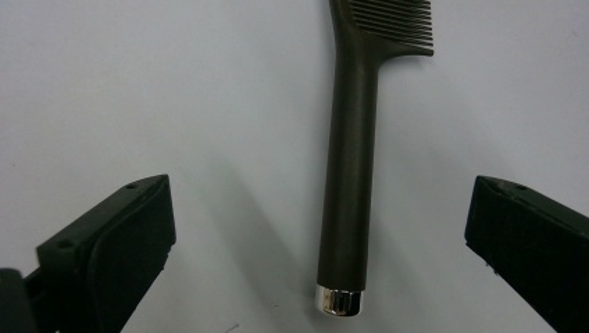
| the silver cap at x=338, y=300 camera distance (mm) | 110 |
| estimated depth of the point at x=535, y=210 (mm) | 69 |
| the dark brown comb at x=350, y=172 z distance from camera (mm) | 118 |
